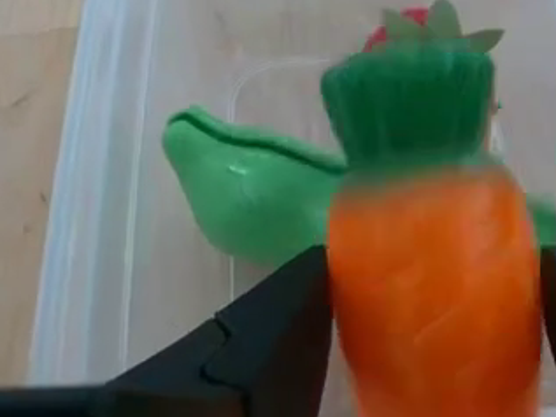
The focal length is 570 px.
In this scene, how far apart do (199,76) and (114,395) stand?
14.1cm

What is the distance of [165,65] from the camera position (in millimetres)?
147

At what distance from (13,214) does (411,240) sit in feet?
0.417

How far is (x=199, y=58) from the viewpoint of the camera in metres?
0.170

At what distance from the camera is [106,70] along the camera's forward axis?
0.413ft

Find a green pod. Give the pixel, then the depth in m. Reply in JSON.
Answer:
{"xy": [237, 181], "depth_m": 0.128}

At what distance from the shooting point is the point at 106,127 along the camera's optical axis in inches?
4.72

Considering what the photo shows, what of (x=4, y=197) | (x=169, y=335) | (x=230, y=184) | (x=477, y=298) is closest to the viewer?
(x=477, y=298)

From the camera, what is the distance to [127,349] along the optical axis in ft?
0.505

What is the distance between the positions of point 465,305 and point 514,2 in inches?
4.43

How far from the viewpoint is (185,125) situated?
133 millimetres

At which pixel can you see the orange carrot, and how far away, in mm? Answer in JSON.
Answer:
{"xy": [435, 303], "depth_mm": 86}

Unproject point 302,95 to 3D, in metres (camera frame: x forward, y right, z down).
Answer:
(0.180, 0.008, -0.036)

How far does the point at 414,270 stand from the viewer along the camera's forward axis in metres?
0.088

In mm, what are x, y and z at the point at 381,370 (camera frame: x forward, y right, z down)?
(92, 17, 26)

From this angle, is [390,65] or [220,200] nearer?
[390,65]

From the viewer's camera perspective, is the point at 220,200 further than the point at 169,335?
No

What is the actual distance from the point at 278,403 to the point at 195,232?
97mm

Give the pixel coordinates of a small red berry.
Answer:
[400, 27]

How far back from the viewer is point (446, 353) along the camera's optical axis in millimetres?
86
